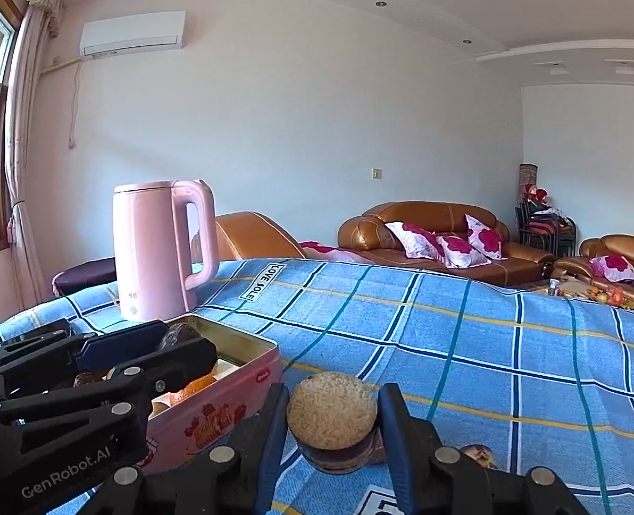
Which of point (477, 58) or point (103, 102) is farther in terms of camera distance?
point (477, 58)

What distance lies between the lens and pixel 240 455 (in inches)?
2.78

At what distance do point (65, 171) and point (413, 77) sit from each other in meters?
3.140

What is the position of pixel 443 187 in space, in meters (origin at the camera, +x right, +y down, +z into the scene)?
(1.300, -0.758, 3.179)

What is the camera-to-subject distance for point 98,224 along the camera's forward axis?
195.2 cm

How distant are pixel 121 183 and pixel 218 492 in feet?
8.033

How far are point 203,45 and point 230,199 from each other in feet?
4.257

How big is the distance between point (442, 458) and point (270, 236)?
4.267ft

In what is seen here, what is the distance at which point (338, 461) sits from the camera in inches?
3.94

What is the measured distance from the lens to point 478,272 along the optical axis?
227.3cm

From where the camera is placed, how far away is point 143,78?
1.905 meters

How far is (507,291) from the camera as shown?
397mm

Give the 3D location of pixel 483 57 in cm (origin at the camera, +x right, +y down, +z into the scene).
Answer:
(194.4, -254.6, 305.8)

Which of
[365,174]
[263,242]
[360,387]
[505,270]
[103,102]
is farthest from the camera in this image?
[365,174]

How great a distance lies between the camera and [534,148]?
354.2 centimetres

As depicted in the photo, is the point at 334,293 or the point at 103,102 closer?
the point at 334,293

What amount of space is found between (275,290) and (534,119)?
468.0 cm

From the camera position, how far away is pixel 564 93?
2.968 metres

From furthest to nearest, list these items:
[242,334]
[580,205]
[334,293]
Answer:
1. [580,205]
2. [334,293]
3. [242,334]

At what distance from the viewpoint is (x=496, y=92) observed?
335.9cm

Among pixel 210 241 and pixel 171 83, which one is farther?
pixel 171 83

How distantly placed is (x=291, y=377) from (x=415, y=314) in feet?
0.585

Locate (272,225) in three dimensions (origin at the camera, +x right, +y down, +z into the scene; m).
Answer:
(-0.196, -0.142, 1.419)
